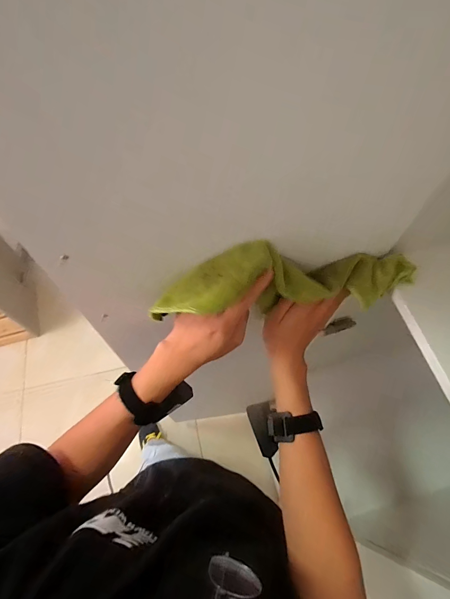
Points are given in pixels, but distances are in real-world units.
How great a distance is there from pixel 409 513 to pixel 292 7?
1043 mm

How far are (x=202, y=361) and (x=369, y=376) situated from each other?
0.711 meters

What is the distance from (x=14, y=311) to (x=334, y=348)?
5.472 feet

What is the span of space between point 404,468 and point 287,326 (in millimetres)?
690

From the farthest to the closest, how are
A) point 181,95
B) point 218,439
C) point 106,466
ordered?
1. point 218,439
2. point 181,95
3. point 106,466

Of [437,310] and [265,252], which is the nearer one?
[265,252]

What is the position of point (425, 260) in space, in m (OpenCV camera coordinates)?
(0.448, -0.088, 0.686)

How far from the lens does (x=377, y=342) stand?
0.893m

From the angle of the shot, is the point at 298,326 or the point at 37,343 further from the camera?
the point at 37,343

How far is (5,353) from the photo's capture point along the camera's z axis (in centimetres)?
159.7

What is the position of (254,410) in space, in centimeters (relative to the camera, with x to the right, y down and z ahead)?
(4.3, 16.0, 44.6)

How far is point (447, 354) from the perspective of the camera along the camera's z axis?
624 mm

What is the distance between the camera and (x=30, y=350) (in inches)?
61.26

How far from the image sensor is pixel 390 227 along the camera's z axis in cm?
74.4

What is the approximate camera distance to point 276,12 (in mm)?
389

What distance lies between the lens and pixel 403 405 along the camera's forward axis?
2.728 feet

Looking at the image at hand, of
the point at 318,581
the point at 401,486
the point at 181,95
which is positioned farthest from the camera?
the point at 401,486

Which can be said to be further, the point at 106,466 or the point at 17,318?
the point at 17,318

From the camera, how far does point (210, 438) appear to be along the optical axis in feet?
4.618

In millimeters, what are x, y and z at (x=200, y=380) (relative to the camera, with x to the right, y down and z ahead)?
(-112, 378, 1429)

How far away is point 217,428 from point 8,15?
4.680 ft

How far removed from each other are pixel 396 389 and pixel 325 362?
206 millimetres

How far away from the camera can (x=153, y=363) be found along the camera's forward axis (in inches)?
15.19
